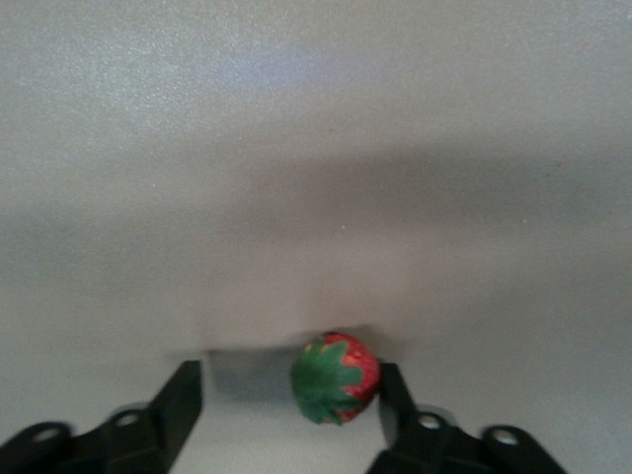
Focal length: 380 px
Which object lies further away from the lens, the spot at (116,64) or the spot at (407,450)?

the spot at (116,64)

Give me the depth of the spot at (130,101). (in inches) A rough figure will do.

around 5 in

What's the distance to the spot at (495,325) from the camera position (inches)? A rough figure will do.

around 6 in

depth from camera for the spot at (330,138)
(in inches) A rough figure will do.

around 5 in

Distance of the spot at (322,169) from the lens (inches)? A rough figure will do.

around 5 in

